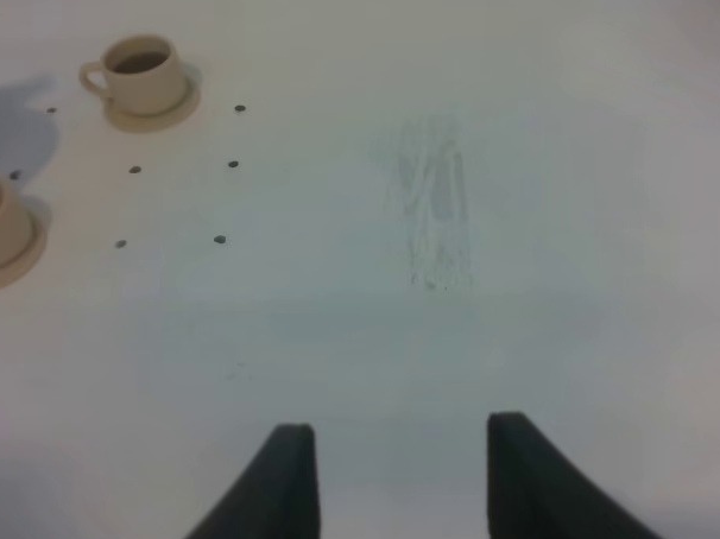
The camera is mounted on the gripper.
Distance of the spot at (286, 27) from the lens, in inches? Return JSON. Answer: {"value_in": 22.7}
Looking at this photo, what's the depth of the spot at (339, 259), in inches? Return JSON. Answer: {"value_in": 16.6}
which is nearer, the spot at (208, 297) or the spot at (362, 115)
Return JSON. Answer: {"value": "spot at (208, 297)"}
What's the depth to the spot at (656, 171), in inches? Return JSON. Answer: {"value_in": 17.4}
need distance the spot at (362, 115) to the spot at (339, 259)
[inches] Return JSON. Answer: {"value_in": 5.1}
